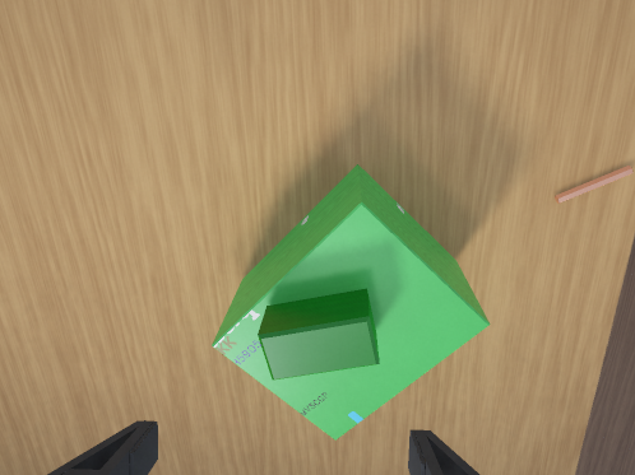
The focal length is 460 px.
**Question:** What distance separates the block at (319, 335) from the camera? A rough figure will do. Write numbers in words.
**Answer:** nineteen centimetres

**Question:** Camera distance of the box at (352, 260)? A rough figure will do. Write numbers in words.
**Answer:** twenty-one centimetres

**Question:** Compute the depth of the surface at (255, 469) in camera coordinates. A rough figure will do. Write numbers in words.
**Answer:** thirty-seven centimetres

**Question:** At what distance from the camera does the surface at (254, 372) appear? A rough figure will do. Write numbers in words.
**Answer:** twenty-four centimetres

**Question:** Check: the surface at (163, 279) nearer than 64 centimetres to camera?
**Answer:** yes

**Question:** how far is it the block at (319, 335) to the surface at (255, 469)
A rough figure will do. Write numbers in words.
**Answer:** twenty-three centimetres

**Question:** From this vantage point, how far off is the surface at (157, 126)? A rough figure will do. Write numbers in words.
**Answer:** twenty-seven centimetres

